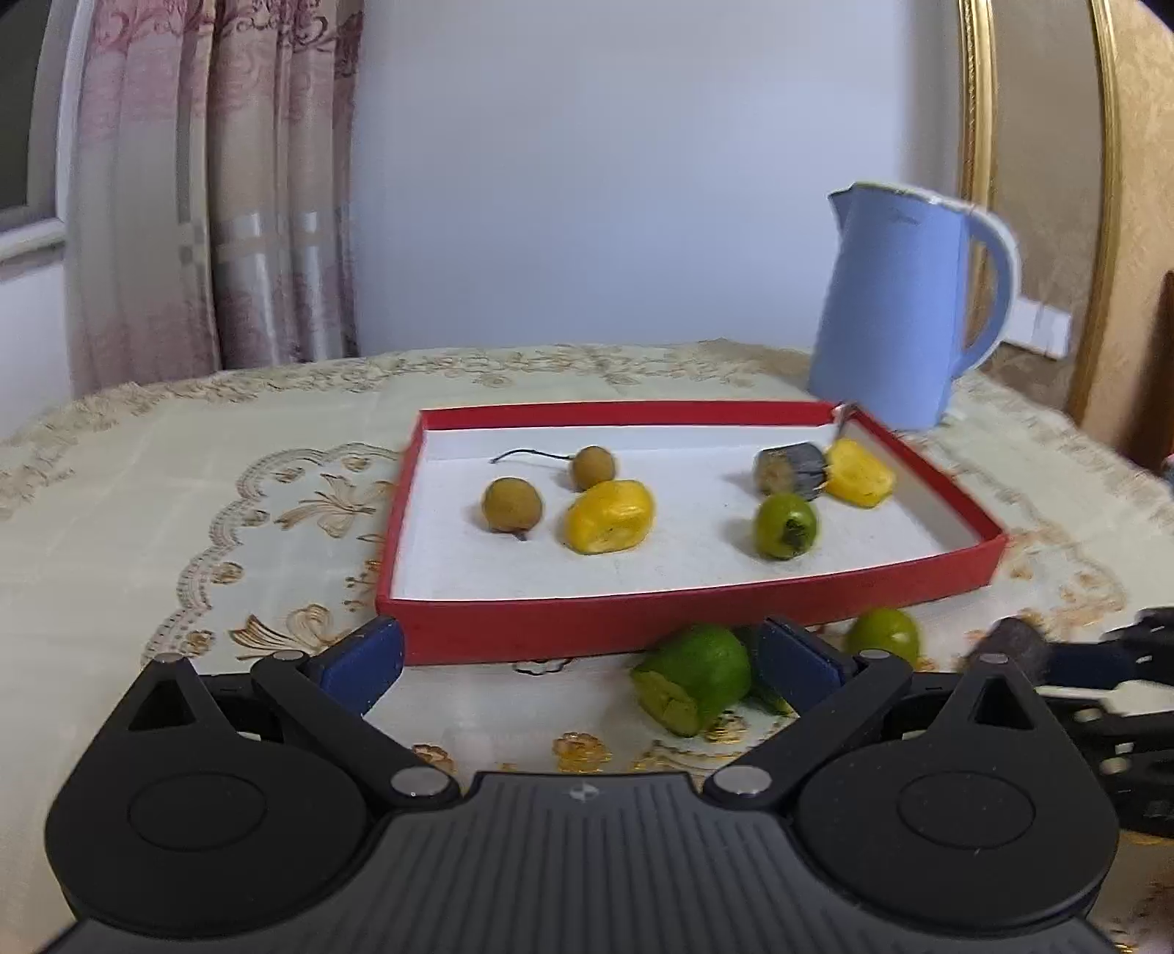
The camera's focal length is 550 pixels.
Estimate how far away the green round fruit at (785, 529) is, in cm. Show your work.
Physical size: about 3.4 cm
Opposite edges: (783, 560), (789, 492)
Apparent size = sqrt((789 - 783)^2 + (560 - 492)^2) = 68 px
Distance from the camera = focal length * physical size / apparent size = 550 * 3.4 / 68 = 27.5 cm
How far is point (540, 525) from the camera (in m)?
0.290
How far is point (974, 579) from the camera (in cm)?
24.1
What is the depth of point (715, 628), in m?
0.192
